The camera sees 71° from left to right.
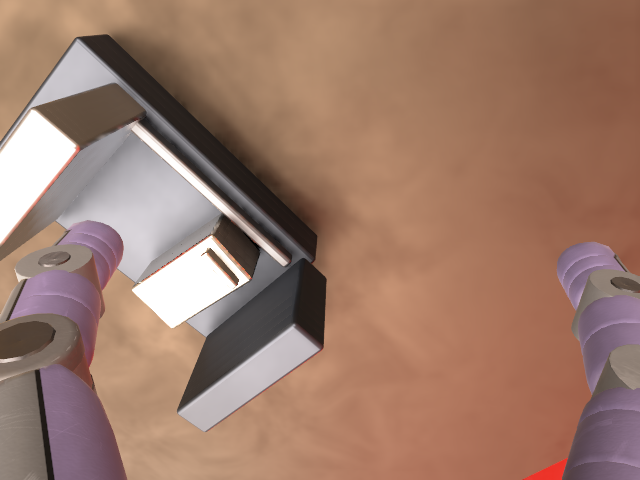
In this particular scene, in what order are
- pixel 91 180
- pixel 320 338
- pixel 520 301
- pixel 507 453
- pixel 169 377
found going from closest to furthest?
pixel 320 338 < pixel 91 180 < pixel 520 301 < pixel 169 377 < pixel 507 453

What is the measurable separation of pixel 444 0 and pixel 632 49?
87 mm

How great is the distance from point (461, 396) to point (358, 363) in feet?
0.243

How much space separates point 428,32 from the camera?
0.650 ft

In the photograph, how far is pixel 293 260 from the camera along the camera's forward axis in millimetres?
221

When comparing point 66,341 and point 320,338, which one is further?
point 320,338

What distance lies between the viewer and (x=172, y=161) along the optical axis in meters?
0.192

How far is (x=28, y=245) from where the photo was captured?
25.5cm

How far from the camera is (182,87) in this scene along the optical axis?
21.3 centimetres

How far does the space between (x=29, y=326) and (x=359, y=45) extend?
6.79 inches

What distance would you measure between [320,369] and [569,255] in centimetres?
19.3

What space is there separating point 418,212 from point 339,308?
0.075m

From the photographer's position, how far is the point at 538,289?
0.256m

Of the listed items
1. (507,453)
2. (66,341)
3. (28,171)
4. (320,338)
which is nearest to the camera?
(66,341)

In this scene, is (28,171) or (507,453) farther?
(507,453)

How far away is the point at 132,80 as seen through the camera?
191 millimetres

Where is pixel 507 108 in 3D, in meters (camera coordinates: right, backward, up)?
(0.089, -0.211, 0.062)

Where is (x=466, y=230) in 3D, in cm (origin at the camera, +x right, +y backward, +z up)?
(7.9, -24.1, 0.5)

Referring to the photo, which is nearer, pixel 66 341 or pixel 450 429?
pixel 66 341

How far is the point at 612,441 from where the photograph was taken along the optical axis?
0.225 feet

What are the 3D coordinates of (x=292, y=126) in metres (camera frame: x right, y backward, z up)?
(-0.014, -0.219, 0.056)

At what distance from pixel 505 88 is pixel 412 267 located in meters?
0.103

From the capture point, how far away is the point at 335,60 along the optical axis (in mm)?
205
